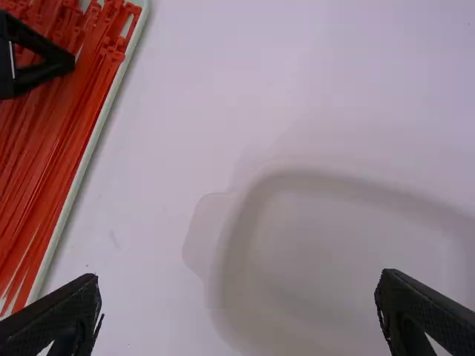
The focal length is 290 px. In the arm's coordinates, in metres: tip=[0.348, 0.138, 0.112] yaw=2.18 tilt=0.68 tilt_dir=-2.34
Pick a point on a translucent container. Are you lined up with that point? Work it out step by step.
Translucent container: pixel (333, 245)
Where the gripper would land if lowered vertically: (269, 261)
Gap right in the image ≈ 0.051 m
Gap up in the image ≈ 0.012 m
Image right, in the arm's axes = (cos(yaw), sin(yaw)) = (cos(2.18), sin(2.18)) = (-0.572, 0.820)
Image up, in the arm's axes = (-sin(yaw), cos(yaw)) = (-0.820, -0.572)
Move = gap right × image right + gap up × image up = 0.051 × (-0.572, 0.820) + 0.012 × (-0.820, -0.572) = (-0.039, 0.035) m
New position = tip + move = (0.348, 0.138) + (-0.039, 0.035) = (0.309, 0.173) m
Length of the move = √((-0.039)² + 0.035²) = 0.052 m
Lined up (within 0.02 m)? 0.052 ≥ 0.02, so no
